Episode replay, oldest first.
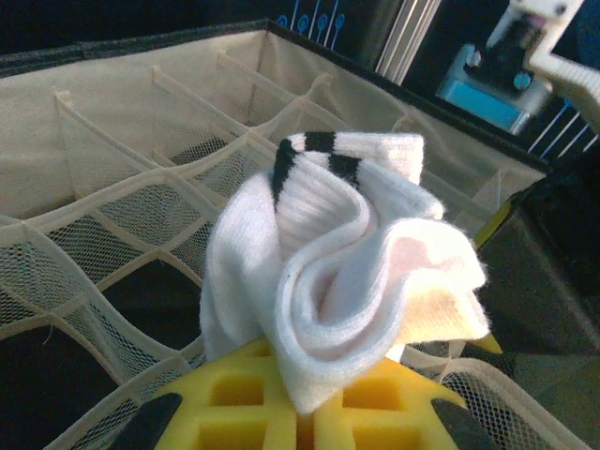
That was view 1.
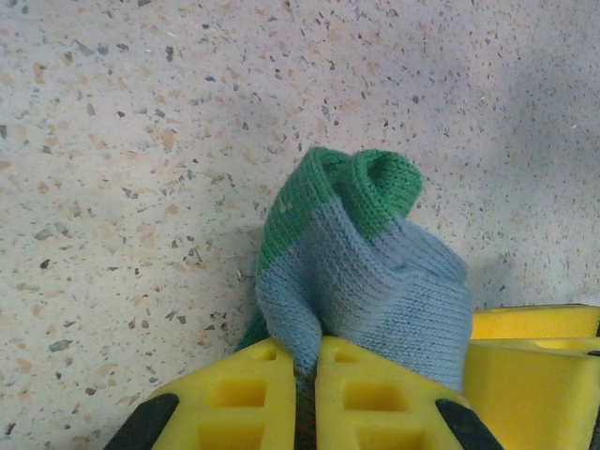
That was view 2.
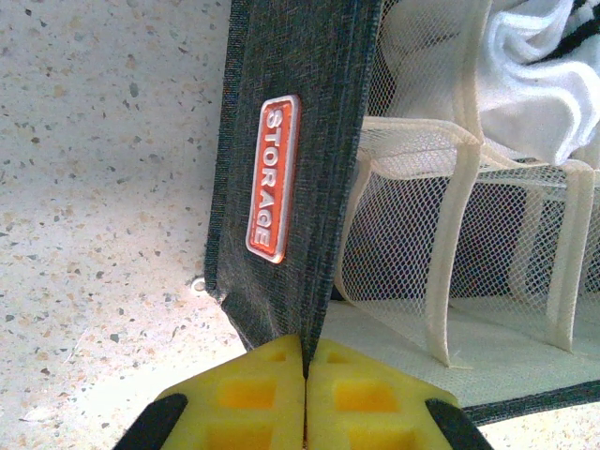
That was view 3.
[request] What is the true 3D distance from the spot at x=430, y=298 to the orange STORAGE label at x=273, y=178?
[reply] 72 mm
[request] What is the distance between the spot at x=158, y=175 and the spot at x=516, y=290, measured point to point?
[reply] 190 mm
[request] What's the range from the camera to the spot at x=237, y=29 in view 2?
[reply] 115 mm
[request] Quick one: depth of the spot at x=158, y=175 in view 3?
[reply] 156 mm
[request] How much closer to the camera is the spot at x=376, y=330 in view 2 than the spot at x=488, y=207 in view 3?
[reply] 115 mm
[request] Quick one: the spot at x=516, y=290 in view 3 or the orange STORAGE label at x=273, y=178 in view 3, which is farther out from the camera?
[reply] the spot at x=516, y=290 in view 3
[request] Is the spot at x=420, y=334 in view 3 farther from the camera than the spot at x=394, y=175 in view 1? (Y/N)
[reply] Y
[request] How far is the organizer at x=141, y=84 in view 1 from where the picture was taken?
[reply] 243 mm
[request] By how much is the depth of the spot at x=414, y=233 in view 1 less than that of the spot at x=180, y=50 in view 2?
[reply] 39 mm
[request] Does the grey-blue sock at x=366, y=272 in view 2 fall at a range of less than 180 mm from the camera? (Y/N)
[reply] Y
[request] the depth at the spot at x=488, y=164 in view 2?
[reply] 189 mm
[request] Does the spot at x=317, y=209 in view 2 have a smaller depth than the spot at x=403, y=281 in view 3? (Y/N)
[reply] Y
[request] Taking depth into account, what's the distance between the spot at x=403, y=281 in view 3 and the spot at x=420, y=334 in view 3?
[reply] 34 mm
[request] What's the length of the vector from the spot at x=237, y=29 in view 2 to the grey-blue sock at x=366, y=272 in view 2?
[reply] 88 mm
